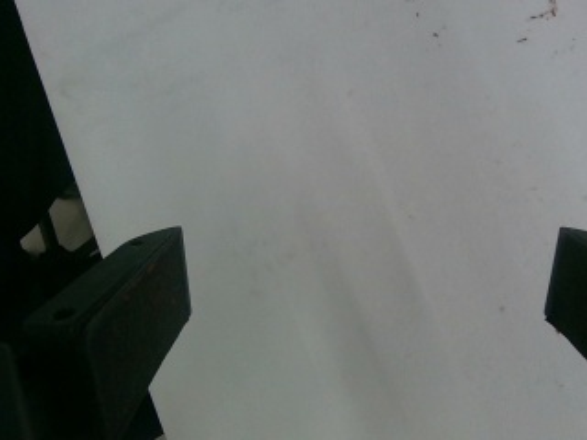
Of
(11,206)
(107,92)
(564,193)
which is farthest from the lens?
(11,206)

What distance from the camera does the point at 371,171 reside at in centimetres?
18.6

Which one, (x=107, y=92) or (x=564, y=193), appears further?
(x=107, y=92)

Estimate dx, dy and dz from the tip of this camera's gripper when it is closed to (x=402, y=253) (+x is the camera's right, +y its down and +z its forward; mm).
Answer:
(32, 9, 72)

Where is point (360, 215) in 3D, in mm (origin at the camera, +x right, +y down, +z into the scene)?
(32, -2, 185)

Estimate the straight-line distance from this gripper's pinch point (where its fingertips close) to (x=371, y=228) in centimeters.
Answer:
7.6

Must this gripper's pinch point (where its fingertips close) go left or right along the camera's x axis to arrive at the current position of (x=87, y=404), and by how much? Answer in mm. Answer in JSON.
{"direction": "left", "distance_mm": 50}

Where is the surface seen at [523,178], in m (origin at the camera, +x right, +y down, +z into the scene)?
(0.109, -0.020, 0.179)

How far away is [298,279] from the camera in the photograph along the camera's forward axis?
187 millimetres

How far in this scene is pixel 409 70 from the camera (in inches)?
7.31

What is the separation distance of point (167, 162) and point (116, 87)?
4.6 cm

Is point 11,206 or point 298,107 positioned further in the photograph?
point 11,206

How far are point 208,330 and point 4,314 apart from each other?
0.202 meters

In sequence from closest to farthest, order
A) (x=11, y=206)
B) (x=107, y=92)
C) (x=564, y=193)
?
(x=564, y=193)
(x=107, y=92)
(x=11, y=206)

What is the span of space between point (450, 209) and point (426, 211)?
0.037 feet

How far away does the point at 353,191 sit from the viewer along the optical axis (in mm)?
186

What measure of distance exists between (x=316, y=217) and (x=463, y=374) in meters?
0.100

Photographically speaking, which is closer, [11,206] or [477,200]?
[477,200]

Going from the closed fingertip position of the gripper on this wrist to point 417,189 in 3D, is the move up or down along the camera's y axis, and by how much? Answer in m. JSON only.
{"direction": "up", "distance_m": 0.021}

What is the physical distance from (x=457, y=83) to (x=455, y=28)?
1.07 inches

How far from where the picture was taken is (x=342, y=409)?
0.596ft

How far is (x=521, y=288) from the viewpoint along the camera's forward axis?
0.176 m

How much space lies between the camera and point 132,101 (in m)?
0.201

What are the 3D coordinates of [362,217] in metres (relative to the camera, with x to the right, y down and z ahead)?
(0.033, -0.001, 0.185)

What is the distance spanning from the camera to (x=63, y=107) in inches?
8.09

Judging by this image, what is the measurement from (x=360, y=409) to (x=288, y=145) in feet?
0.418

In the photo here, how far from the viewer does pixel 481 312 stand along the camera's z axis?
17.7 cm
